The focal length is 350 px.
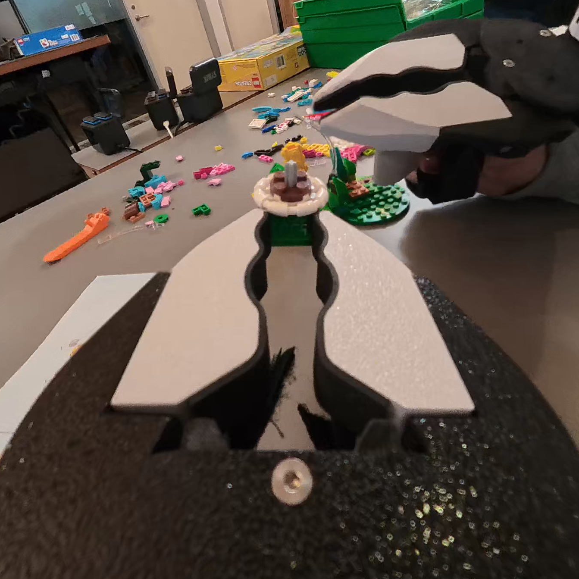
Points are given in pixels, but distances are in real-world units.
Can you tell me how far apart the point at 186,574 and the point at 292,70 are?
2.710 feet

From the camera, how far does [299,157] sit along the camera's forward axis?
267 millimetres

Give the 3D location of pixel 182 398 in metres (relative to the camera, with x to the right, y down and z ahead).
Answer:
(-0.020, 0.019, 0.068)

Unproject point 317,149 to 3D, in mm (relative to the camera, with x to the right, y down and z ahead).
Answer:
(34, -169, 389)

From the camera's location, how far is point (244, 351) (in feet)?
0.248

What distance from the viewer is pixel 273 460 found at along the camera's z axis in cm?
5.6

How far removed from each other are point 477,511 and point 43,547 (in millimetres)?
56

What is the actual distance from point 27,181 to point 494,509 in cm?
67.1

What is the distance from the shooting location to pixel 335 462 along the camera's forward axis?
5.6cm

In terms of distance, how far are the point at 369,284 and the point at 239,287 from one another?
34 mm

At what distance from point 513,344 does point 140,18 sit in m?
4.645

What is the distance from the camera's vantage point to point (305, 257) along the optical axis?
0.859 ft

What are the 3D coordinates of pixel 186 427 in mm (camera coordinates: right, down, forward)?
(-19, 24, 67)

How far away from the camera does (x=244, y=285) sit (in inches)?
3.59

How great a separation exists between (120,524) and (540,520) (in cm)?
5.8

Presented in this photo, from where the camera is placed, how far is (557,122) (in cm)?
16.2

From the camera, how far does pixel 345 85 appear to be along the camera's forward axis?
0.158 meters

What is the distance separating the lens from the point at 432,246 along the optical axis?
0.788 ft
